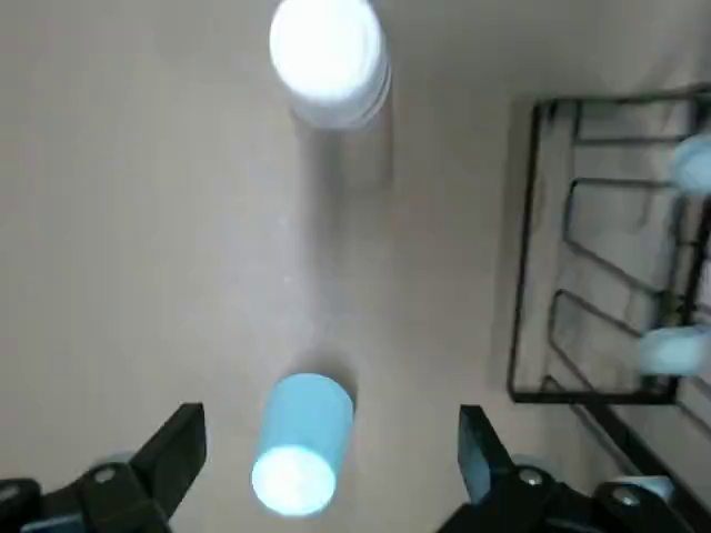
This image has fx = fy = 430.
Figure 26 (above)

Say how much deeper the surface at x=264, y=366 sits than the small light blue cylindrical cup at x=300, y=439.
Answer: That's about 0.066m.
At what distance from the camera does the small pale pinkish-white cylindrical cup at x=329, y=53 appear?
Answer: Depth: 0.219m.
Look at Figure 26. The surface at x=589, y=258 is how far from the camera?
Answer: 0.323m or so.
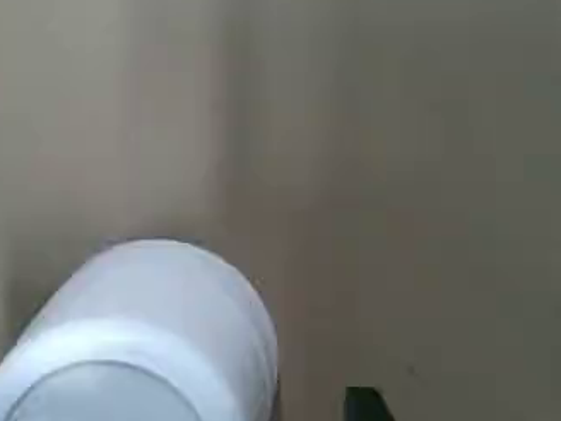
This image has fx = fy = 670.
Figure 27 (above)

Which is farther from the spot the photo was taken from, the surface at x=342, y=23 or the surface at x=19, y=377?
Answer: The surface at x=342, y=23.
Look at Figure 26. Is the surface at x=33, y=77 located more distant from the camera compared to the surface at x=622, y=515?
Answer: Yes.
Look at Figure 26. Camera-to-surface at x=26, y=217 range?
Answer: It's 0.326m away.
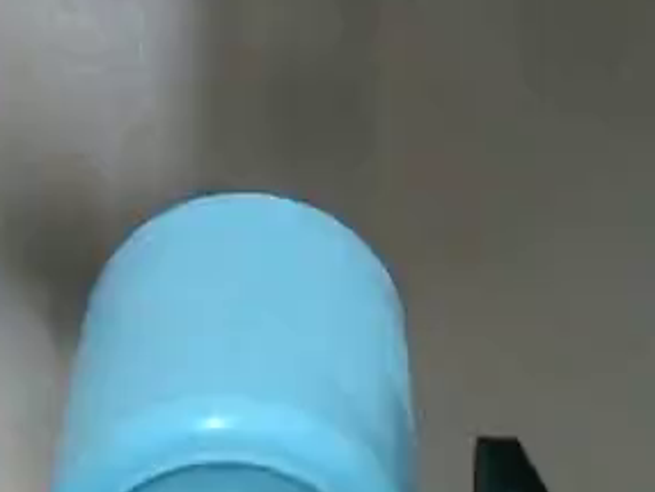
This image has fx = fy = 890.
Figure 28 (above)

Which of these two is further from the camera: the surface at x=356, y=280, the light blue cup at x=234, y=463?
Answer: The surface at x=356, y=280 is the more distant one.
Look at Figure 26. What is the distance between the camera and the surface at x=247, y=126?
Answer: Looks like 0.306m.
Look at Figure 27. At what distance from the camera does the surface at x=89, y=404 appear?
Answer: That's 0.124m.
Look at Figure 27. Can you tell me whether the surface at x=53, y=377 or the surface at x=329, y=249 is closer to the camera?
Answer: Should be the surface at x=53, y=377.
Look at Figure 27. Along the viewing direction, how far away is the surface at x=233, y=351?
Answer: That's 0.146m.
